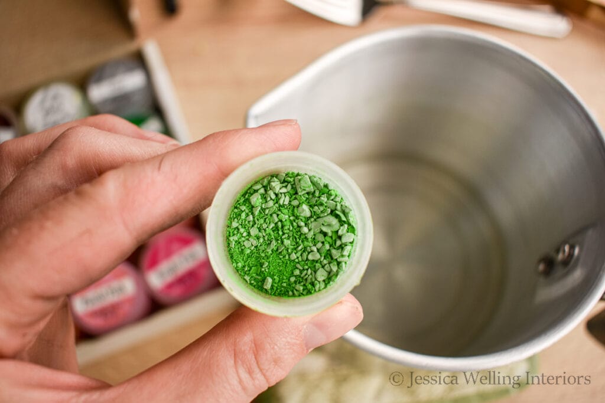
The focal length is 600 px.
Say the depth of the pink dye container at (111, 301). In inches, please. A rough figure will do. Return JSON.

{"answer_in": 11}

